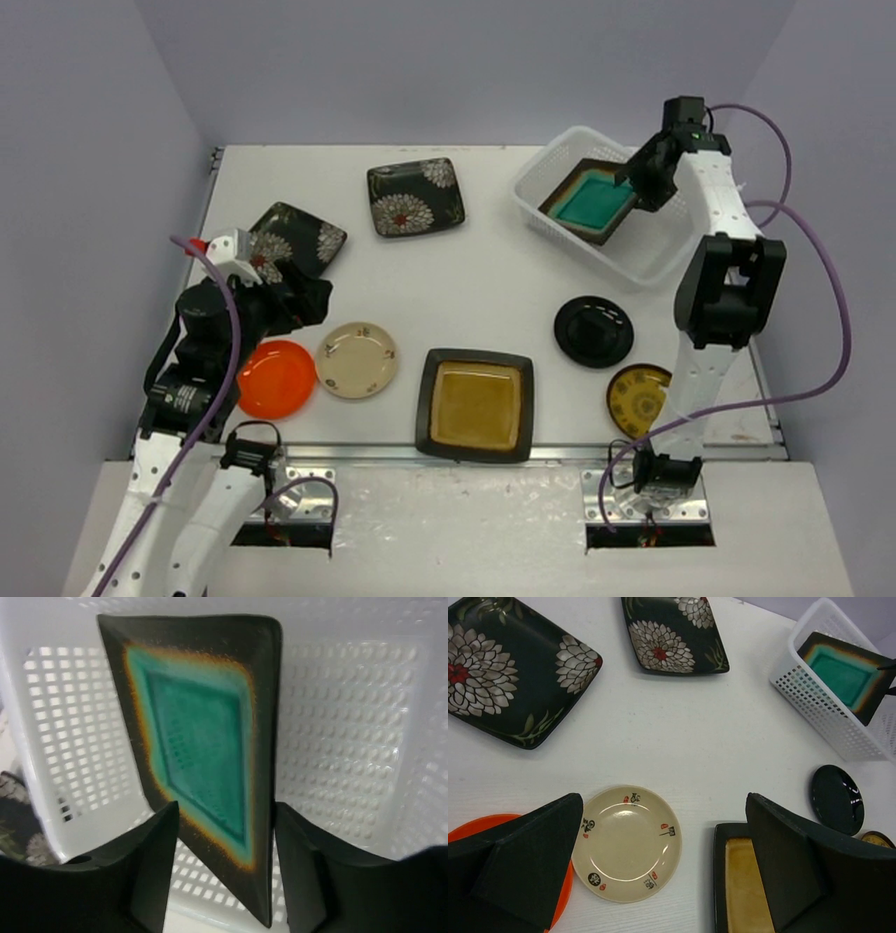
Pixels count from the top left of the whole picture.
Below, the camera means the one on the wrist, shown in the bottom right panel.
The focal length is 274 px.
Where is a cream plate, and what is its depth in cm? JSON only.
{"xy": [626, 842], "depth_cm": 37.1}
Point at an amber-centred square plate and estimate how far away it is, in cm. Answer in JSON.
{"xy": [742, 880], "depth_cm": 42.6}
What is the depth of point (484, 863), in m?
0.074
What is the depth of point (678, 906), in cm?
37.8
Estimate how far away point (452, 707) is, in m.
0.318
